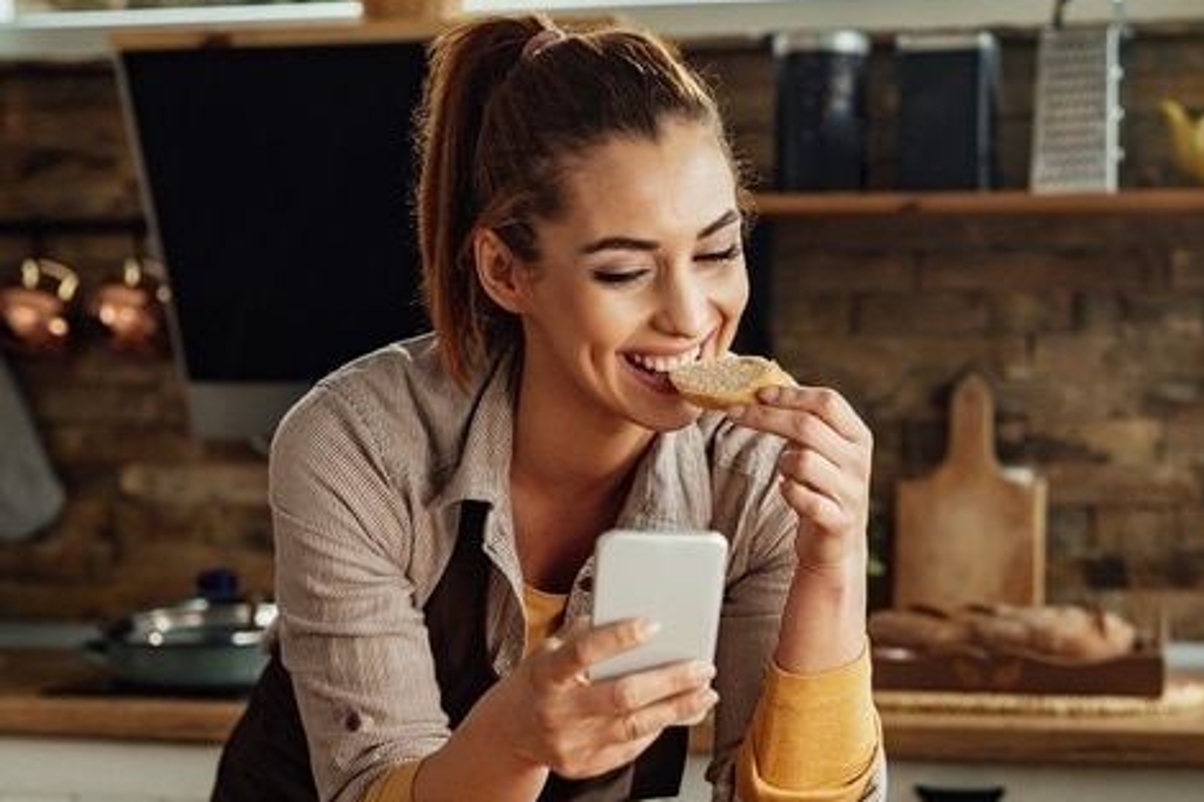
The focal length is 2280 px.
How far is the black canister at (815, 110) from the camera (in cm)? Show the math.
Endpoints: (820, 31), (823, 191)
True size ≈ 26.2 cm
Apparent size = √((823 − 820)² + (191 − 31)²) = 160 px
Distance from the camera = focal length × true size ÷ apparent size = 2280 × 26.2 ÷ 160 = 373.4 cm
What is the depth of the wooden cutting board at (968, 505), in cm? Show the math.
Endpoints: (973, 373), (968, 604)
True size ≈ 38.1 cm
Apparent size = √((973 − 968)² + (604 − 373)²) = 231 px
Distance from the camera = focal length × true size ÷ apparent size = 2280 × 38.1 ÷ 231 = 376.1 cm
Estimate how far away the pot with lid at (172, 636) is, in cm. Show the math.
Endpoints: (88, 643), (268, 643)
True size ≈ 27.4 cm
Apparent size = 268 − 88 = 180 px
Distance from the camera = focal length × true size ÷ apparent size = 2280 × 27.4 ÷ 180 = 347.1 cm
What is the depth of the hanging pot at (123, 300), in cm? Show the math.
Endpoints: (135, 256), (135, 355)
True size ≈ 17.5 cm
Apparent size = 355 − 256 = 99 px
Distance from the camera = focal length × true size ÷ apparent size = 2280 × 17.5 ÷ 99 = 403.0 cm
